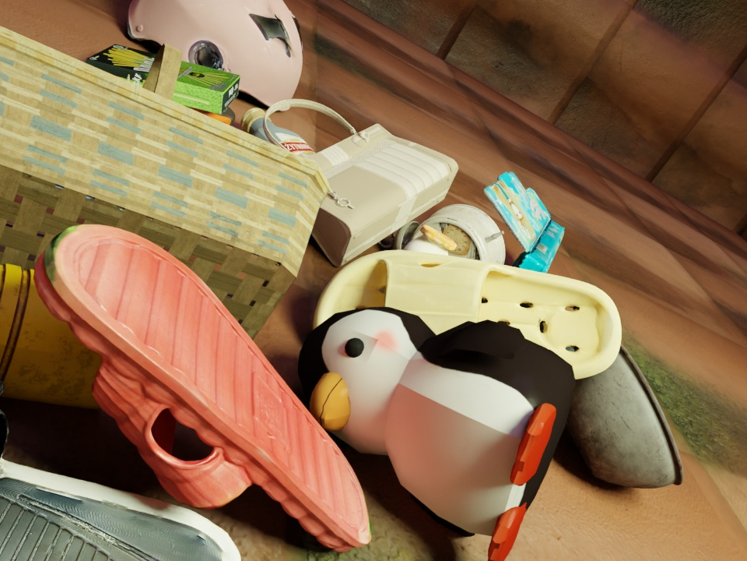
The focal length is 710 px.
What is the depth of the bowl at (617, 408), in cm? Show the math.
Edges: (615, 359), (679, 484)
Real size ≈ 12.8 cm
Size in the image = sqrt((679 - 615)^2 + (484 - 359)^2) = 140 px
Distance = focal length * real size / size in the image = 710 * 12.8 / 140 = 64.9 cm
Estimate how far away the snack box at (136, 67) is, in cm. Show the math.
Edges: (86, 59), (236, 97)
Real size ≈ 17.6 cm
Size in the image = sqrt((236 - 86)^2 + (97 - 59)^2) = 155 px
Distance = focal length * real size / size in the image = 710 * 17.6 / 155 = 80.6 cm
